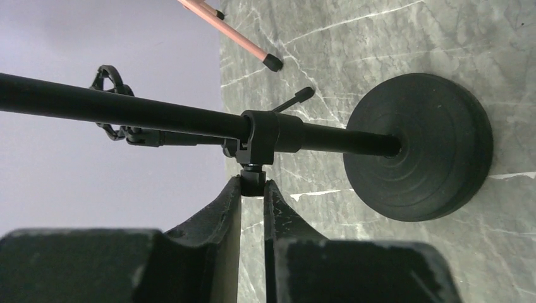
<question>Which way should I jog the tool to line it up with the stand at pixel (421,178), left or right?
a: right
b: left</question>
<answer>a</answer>
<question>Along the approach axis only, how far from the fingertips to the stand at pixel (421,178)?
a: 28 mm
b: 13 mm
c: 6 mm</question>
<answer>a</answer>
